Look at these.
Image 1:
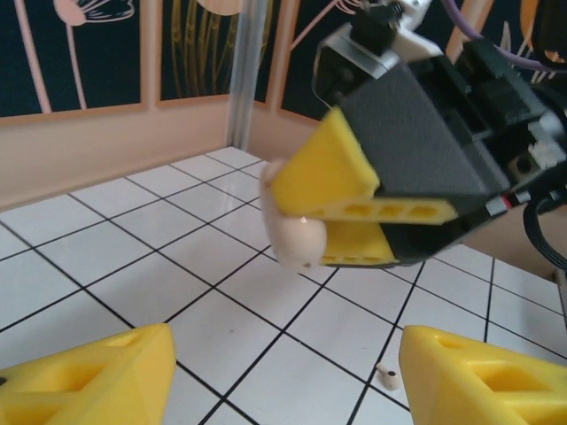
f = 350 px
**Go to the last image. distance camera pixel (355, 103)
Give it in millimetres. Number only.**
123

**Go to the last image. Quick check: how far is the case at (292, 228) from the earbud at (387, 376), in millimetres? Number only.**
286

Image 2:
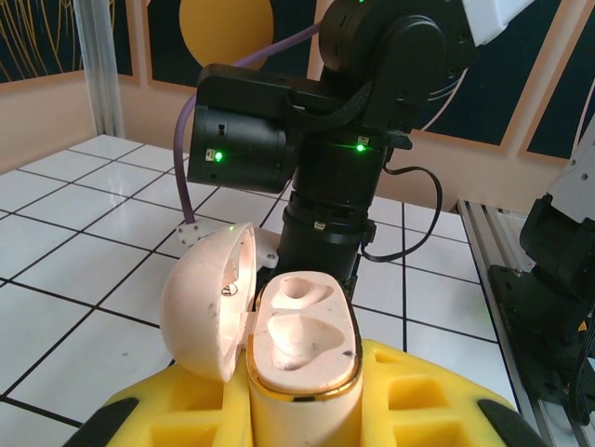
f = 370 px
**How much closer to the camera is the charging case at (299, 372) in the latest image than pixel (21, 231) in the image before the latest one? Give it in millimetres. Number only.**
377

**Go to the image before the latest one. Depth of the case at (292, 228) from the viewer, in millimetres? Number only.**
133

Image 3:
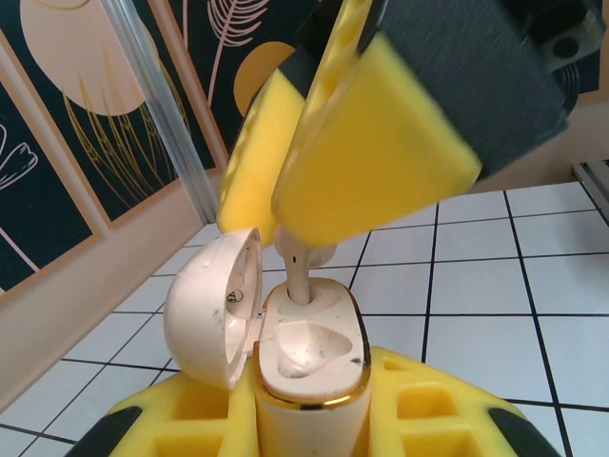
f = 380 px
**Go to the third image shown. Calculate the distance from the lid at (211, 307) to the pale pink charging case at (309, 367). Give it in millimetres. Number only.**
24

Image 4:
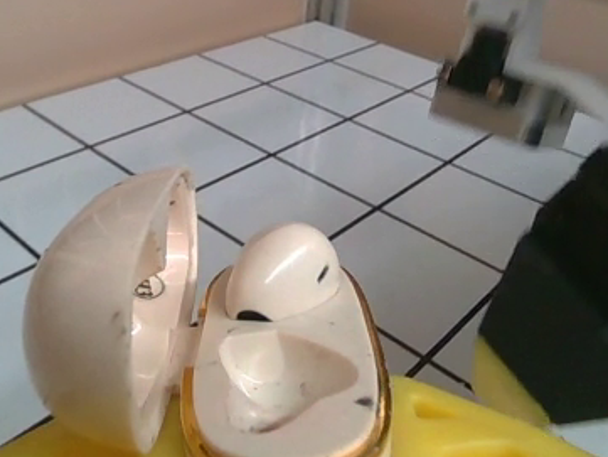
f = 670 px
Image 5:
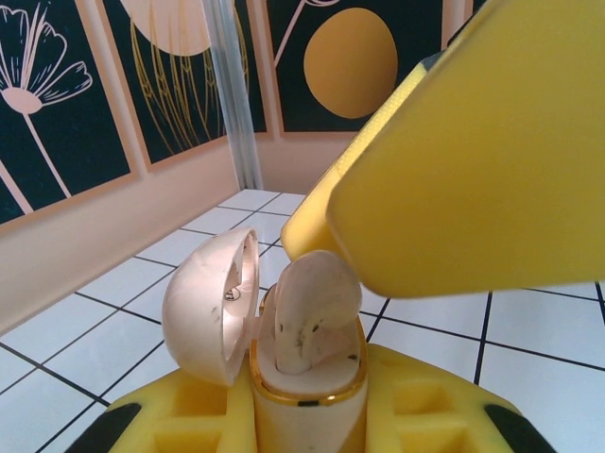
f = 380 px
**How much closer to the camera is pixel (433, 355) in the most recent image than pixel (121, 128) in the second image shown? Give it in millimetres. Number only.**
442

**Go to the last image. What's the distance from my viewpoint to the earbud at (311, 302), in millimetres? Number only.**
64

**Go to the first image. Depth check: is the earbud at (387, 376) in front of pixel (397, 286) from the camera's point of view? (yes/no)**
Yes.

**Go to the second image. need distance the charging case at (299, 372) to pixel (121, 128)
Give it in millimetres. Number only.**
842

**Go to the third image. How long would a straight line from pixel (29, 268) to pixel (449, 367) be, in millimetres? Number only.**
581

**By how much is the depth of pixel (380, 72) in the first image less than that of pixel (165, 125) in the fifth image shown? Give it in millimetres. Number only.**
483

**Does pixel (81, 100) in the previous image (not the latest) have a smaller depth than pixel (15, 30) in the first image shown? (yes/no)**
No.

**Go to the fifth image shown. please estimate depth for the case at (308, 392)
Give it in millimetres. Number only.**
60

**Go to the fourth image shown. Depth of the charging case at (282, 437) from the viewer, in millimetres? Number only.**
65

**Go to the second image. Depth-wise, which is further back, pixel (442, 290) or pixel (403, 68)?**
pixel (442, 290)

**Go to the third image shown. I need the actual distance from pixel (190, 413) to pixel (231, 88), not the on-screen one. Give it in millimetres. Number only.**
756

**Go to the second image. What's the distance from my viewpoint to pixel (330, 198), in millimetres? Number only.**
232

